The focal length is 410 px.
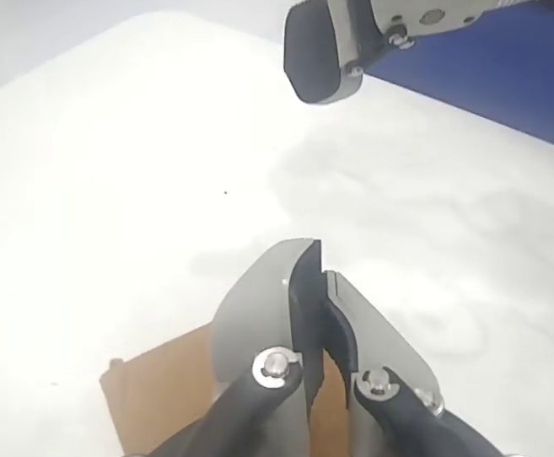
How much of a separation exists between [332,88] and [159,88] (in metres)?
0.243

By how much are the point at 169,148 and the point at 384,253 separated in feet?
0.664

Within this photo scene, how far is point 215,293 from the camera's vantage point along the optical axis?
0.882 feet

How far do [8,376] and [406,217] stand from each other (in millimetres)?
283

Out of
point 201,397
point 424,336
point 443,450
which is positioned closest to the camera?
point 443,450

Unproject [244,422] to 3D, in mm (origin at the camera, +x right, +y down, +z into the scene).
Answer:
(-6, 36, 72)

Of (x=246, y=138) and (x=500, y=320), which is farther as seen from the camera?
(x=246, y=138)

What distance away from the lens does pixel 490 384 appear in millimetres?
223

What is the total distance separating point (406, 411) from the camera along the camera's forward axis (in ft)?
0.244

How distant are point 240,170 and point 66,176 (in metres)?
0.136

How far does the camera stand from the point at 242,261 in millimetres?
286

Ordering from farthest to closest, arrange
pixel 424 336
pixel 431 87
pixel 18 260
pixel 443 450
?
1. pixel 431 87
2. pixel 18 260
3. pixel 424 336
4. pixel 443 450

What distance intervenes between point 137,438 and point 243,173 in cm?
21.2

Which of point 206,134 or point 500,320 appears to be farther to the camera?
point 206,134

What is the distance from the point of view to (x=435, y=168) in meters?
0.353

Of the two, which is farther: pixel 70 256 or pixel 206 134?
pixel 206 134

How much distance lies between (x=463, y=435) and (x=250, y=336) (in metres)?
0.054

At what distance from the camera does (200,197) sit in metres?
0.326

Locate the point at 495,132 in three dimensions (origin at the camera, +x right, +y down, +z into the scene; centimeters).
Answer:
(21.8, -9.7, 39.1)

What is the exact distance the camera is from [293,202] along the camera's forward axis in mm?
323

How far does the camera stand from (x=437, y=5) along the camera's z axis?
0.595 feet

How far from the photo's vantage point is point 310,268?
121mm

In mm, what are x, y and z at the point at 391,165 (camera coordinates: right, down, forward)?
(101, -56, 355)
